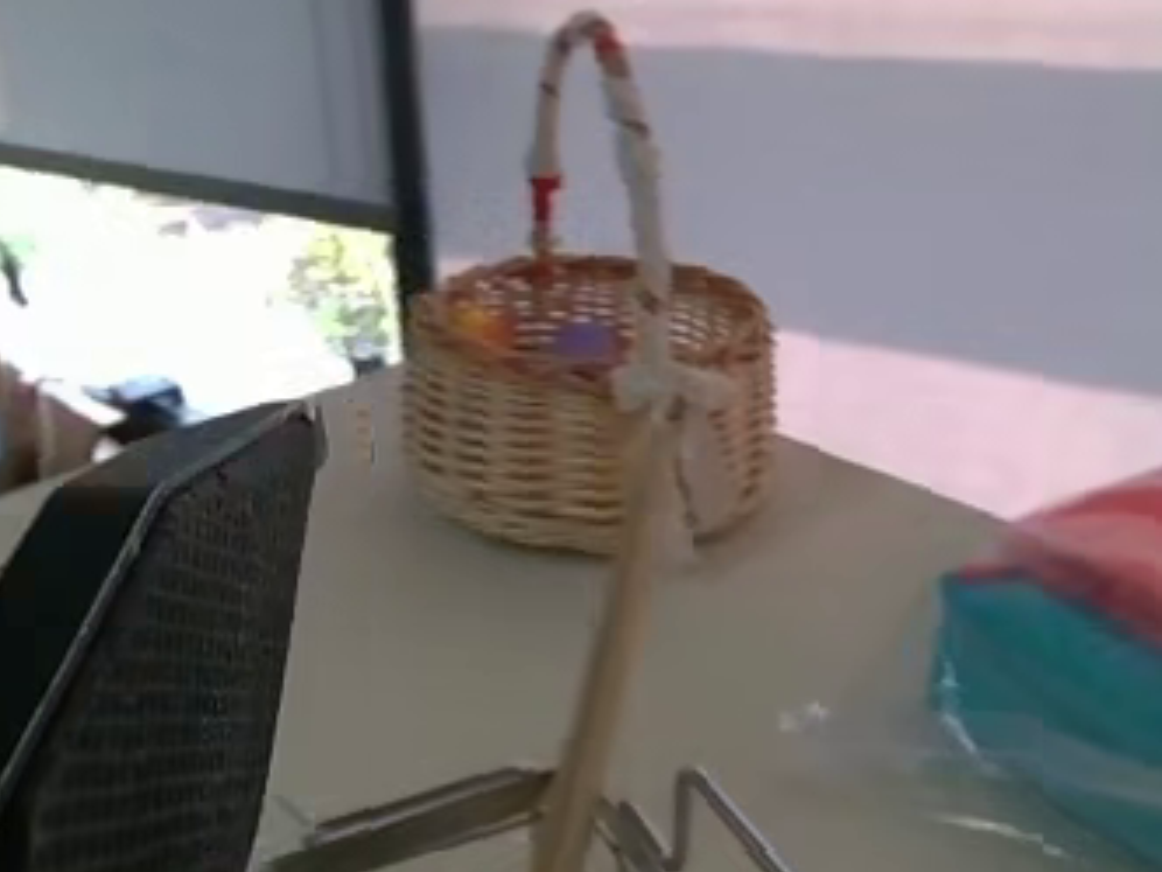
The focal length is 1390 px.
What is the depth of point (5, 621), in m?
0.07
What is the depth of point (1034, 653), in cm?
51.2
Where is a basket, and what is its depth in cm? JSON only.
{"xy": [498, 372], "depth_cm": 66.9}
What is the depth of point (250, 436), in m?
0.09
